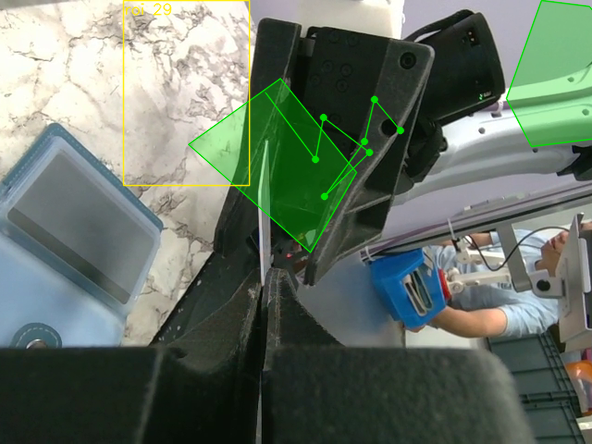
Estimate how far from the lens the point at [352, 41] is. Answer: 20.4 cm.
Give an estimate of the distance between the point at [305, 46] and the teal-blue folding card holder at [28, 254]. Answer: 18.1 cm.
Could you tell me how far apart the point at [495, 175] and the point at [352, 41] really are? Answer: 30.4 cm.
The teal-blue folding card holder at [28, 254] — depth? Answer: 20.3 cm.
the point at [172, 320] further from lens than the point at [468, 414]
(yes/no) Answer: Yes.
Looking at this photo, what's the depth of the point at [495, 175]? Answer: 43.9 cm.
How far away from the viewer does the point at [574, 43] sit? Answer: 60.1 cm.
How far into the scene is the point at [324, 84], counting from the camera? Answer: 21.4 cm.
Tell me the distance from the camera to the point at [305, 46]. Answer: 21.2 cm.
